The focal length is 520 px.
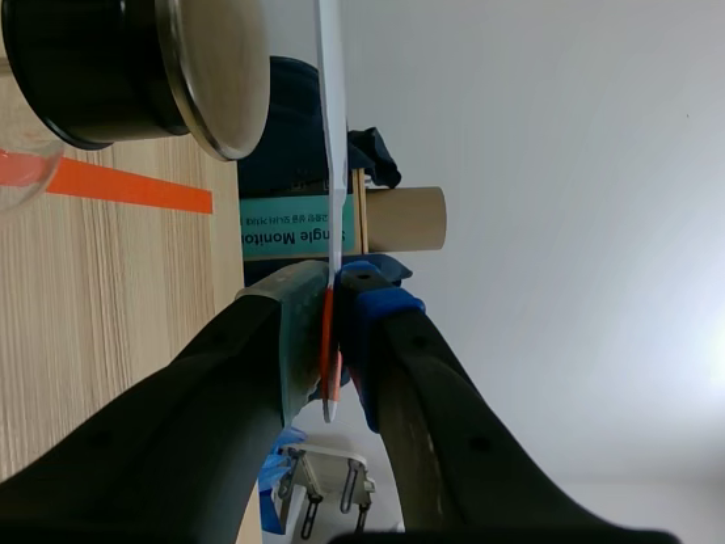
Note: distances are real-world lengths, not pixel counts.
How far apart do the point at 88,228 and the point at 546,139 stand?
0.922 m

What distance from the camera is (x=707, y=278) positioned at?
3.993ft

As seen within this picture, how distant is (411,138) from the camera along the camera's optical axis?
1046 millimetres

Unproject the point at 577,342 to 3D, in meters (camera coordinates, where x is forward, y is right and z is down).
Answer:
(1.462, 0.624, 0.206)

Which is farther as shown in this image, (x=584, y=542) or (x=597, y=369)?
(x=597, y=369)

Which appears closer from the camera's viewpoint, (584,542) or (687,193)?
(584,542)

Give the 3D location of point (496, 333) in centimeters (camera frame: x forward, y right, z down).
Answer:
(147.3, 38.8, 17.8)

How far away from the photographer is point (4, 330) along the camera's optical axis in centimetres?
23.5

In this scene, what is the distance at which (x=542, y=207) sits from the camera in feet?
3.706

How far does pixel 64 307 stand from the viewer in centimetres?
27.2

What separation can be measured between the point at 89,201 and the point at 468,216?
968 mm

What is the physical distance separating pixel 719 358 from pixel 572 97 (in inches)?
39.07

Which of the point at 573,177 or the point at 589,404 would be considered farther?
the point at 589,404

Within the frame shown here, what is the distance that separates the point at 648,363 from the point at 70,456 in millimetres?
1709

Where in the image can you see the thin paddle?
(327,116)

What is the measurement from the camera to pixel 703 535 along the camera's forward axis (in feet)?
6.524

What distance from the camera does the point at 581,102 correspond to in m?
0.951

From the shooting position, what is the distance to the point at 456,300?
4.539 feet
